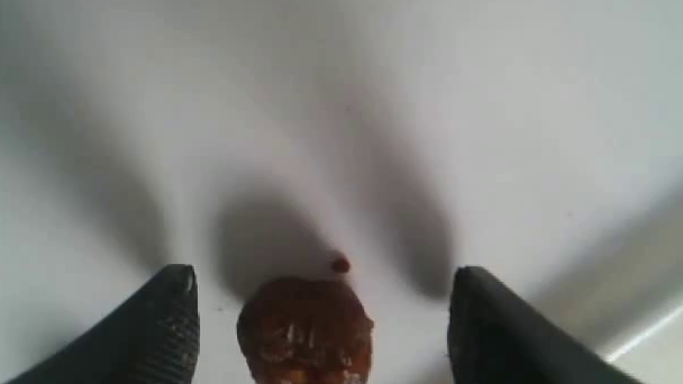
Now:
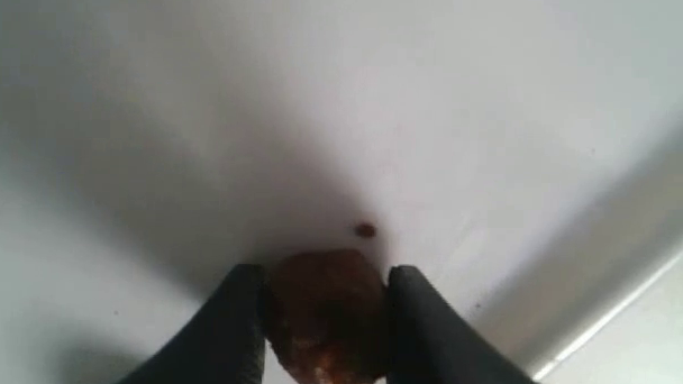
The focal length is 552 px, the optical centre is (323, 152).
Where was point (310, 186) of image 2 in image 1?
[293, 216]
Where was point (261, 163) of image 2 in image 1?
[249, 187]
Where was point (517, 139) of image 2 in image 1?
[496, 197]
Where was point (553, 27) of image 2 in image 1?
[538, 94]
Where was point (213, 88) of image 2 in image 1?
[214, 112]
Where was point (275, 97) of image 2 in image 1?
[269, 127]
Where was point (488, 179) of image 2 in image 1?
[465, 232]
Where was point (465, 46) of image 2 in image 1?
[451, 102]
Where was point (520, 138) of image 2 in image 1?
[500, 196]
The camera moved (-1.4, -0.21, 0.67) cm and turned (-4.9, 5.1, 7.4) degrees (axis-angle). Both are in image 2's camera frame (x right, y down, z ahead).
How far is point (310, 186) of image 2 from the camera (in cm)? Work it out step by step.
In image 1: (293, 216)
Lens distortion: small
With the camera's turn undone = (293, 216) rotated by (4.9, -5.1, -7.4) degrees = (249, 175)
Disparity in x = 249 − 310 = -61 px
Pixels from centre = 249 − 323 = -74 px
Depth = (focal length × move right − pixels from centre × move ahead) / disparity = (552 × (-1.4) − (-74) × 0.67) / (-61) = (-772.8 − (-49.58)) / (-61) = -723.22 / (-61) = 11.9 cm
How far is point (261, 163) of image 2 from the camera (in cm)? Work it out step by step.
In image 1: (249, 187)
Lens distortion: small
With the camera's turn undone = (249, 187) rotated by (4.9, -5.1, -7.4) degrees = (201, 153)
Disparity in x = 201 − 261 = -60 px
Pixels from centre = 201 − 323 = -122 px
Depth = (focal length × move right − pixels from centre × move ahead) / disparity = (552 × (-1.4) − (-122) × 0.67) / (-60) = (-772.8 − (-81.74)) / (-60) = -691.06 / (-60) = 11.5 cm
